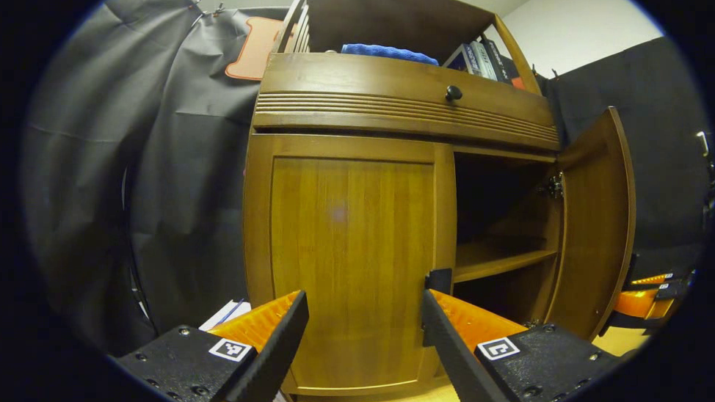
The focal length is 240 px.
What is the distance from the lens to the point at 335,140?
0.275 meters

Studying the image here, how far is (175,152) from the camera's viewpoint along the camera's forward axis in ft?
1.549

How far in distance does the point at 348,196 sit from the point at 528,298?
1.701 feet

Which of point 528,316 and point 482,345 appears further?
point 528,316

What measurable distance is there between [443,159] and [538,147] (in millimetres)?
223

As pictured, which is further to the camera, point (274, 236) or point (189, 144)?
point (189, 144)

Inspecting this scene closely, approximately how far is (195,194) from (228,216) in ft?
0.393

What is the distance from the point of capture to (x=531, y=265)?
41.4 cm

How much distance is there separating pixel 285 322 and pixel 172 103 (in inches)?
27.28

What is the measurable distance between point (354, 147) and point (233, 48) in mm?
699

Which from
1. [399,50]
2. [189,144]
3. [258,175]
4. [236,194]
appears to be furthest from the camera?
[236,194]

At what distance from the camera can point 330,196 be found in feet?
0.898

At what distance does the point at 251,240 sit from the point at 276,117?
0.174 m

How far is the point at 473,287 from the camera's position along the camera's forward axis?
675 mm

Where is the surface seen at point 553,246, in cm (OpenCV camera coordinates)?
(39.6, 11.6, 34.6)

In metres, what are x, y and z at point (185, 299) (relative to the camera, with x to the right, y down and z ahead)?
(-0.498, 0.336, 0.488)

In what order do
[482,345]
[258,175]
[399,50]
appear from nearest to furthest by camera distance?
[482,345]
[258,175]
[399,50]

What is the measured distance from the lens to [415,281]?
0.285 metres

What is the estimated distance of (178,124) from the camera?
470mm

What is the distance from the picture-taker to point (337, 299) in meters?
0.270

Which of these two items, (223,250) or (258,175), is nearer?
(258,175)

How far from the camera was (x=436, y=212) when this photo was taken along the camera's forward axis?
0.291 metres

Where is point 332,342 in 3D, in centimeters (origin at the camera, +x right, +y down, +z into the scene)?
(-3.6, 22.3, 26.7)
